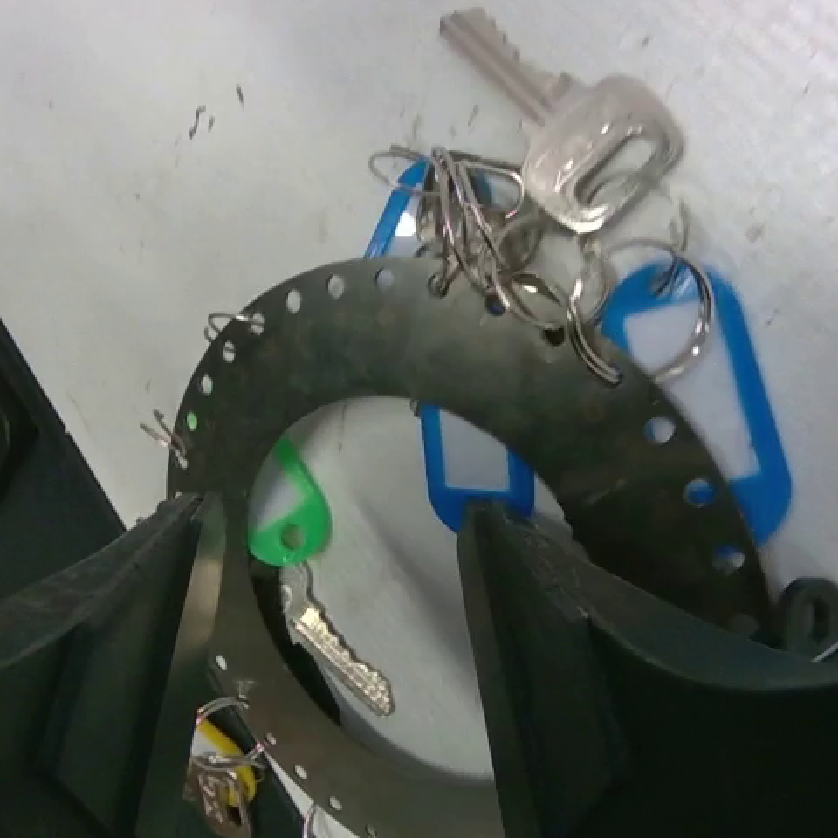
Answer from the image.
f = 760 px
Question: sideways offset the green-tagged key at (294, 536) vs gripper
(in meters)
Answer: left 0.012

Question: how far till the fingertips are even with the green-tagged key at (294, 536)
(in meters)
Answer: 0.014

